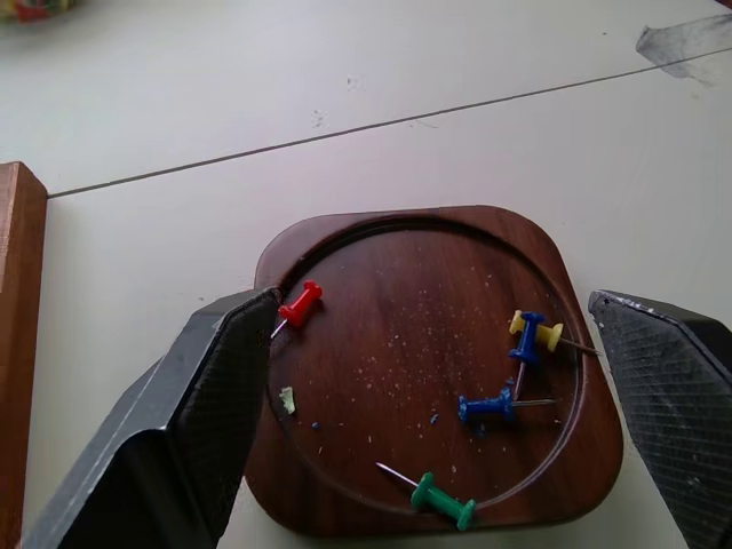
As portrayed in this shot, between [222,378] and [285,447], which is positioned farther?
[285,447]

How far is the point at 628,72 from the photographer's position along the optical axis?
0.234 meters

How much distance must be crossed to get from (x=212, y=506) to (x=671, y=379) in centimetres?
7.6

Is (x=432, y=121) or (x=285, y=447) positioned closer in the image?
(x=285, y=447)

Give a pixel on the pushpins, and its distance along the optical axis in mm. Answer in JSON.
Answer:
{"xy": [503, 404], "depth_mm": 132}

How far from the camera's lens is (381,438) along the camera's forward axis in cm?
12.8

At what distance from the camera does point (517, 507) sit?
11.6 centimetres

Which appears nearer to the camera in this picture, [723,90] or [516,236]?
[516,236]

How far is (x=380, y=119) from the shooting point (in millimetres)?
204

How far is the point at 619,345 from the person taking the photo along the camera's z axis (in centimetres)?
9.0

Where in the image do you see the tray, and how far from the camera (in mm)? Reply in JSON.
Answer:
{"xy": [343, 236], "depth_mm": 161}

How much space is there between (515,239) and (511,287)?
0.72 inches

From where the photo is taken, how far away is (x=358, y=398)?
0.441ft

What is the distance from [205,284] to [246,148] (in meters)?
0.067

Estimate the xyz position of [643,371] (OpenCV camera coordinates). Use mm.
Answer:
(51, 18, 81)

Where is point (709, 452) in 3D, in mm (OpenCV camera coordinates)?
(51, 26, 65)

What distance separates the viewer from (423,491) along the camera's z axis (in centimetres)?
11.6

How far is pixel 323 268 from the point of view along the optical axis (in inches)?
6.17

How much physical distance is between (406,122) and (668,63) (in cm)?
15.7
